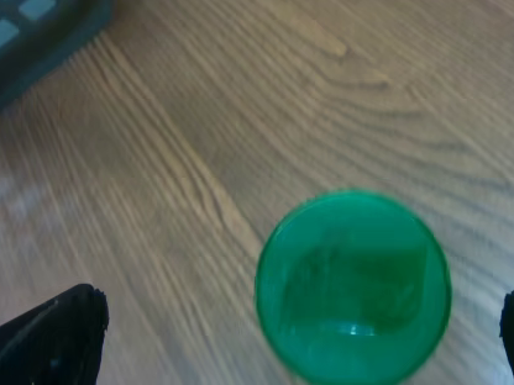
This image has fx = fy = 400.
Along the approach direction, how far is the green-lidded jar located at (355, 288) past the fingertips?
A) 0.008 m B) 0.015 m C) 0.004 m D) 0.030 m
D
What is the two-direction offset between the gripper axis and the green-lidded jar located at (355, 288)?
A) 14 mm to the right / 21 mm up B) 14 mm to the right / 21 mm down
B
